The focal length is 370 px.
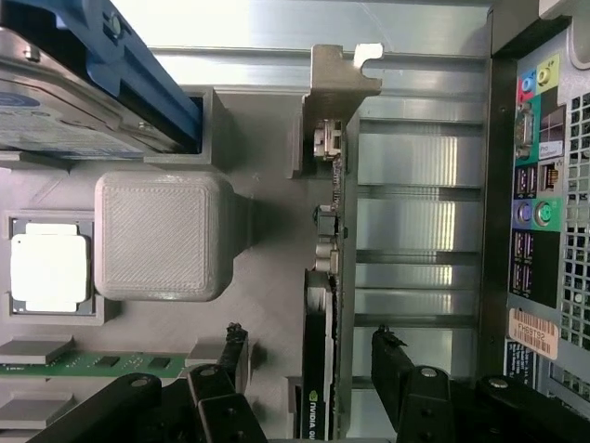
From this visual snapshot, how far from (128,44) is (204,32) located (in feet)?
0.450

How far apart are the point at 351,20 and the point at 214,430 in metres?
0.228

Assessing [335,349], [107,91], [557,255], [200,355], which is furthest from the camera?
[200,355]

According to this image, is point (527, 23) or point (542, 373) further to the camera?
point (542, 373)

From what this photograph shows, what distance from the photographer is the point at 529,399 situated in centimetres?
8.8

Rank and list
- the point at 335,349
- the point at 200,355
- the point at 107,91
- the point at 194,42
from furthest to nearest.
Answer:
the point at 194,42, the point at 200,355, the point at 335,349, the point at 107,91

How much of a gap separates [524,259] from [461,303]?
47 millimetres

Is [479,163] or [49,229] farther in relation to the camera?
[479,163]

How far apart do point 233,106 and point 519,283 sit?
191 mm

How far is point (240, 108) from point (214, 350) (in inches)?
5.60

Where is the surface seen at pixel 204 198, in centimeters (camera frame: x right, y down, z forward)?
(-1.9, -0.5, 7.8)

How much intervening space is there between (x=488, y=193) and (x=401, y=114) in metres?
0.069

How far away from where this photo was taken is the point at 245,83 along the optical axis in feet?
0.734

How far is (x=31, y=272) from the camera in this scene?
201 mm

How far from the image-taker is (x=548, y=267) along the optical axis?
0.180 meters

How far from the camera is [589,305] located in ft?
0.508

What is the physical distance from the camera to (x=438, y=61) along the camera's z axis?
225mm

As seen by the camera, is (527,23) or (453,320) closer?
(527,23)

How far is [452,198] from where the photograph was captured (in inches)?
8.90

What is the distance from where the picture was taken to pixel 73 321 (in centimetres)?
20.6

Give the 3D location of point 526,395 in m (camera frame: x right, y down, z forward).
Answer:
(0.058, 0.044, 0.090)

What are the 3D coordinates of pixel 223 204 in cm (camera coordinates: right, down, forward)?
(-1.6, -0.4, 8.1)

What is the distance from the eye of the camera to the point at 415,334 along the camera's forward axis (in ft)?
0.747
